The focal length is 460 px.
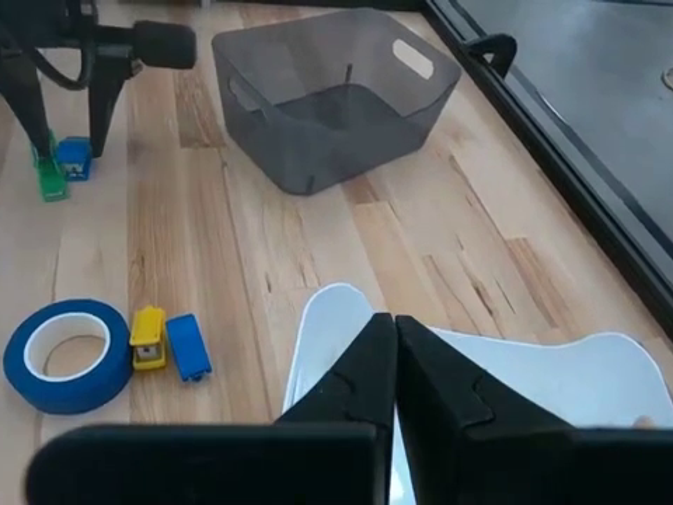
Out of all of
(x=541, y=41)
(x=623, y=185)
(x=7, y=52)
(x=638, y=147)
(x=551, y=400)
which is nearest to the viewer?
(x=551, y=400)

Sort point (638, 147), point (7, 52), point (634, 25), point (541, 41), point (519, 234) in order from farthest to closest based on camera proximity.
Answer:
point (634, 25), point (541, 41), point (638, 147), point (519, 234), point (7, 52)

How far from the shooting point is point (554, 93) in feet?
8.285

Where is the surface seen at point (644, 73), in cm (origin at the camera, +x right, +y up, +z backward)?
(197.1, 114.4, -284.5)

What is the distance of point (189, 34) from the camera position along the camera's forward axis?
32.0cm

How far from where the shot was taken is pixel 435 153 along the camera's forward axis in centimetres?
46.3

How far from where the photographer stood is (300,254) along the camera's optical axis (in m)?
0.354

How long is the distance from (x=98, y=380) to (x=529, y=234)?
0.355 m

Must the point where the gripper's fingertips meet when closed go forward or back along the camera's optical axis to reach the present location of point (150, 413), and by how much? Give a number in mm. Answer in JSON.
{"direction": "forward", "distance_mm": 156}

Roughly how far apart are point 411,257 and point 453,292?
0.144 ft

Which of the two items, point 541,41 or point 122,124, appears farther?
point 541,41

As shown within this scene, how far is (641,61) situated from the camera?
9.714ft

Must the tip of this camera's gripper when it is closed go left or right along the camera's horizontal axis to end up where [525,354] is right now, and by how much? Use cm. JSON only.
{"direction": "right", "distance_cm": 10.0}

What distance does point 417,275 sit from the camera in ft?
1.181

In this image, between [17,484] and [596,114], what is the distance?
286.5cm

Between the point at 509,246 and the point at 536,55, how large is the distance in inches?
113.51

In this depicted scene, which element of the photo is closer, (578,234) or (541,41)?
(578,234)

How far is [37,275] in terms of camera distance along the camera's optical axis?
0.307 meters

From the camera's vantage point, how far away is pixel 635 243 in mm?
400

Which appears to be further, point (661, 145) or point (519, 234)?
point (661, 145)

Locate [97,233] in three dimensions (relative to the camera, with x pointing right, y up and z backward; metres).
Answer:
(-0.174, 0.014, -0.336)

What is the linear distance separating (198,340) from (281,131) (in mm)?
164

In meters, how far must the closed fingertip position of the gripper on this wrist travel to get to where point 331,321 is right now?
0.133

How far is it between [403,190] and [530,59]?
280.7 cm

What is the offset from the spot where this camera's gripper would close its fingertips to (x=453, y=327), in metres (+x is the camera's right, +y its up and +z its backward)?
(0.073, -0.036, -0.226)

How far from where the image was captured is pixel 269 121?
348mm

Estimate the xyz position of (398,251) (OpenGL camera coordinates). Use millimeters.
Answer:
(51, 1, -373)
